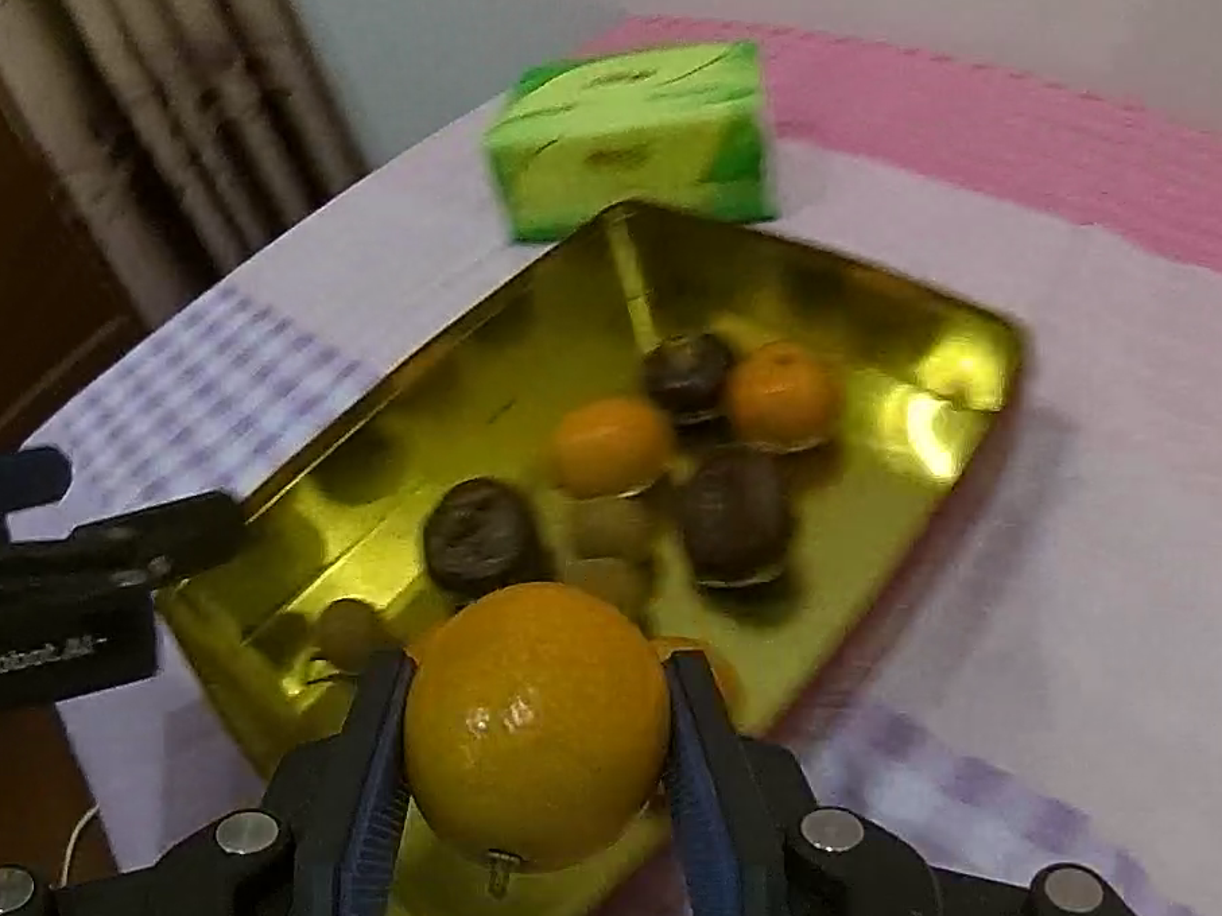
**Question:** Judging by the image, how wide do you think the yellow fruit at (538, 705) is?
**Answer:** 3.4 centimetres

**Question:** What's the camera's distance to the green tissue pack?
**Answer:** 33.4 centimetres

**Question:** What's the camera's distance to the yellow fruit at (538, 705)?
**Answer:** 9.8 centimetres

**Question:** Range to the gold tray?
**Answer:** 30.6 centimetres

**Question:** Give the 3D distance separating the yellow fruit at (538, 705) and the green tissue pack at (672, 121).
**Answer:** 30.0 centimetres

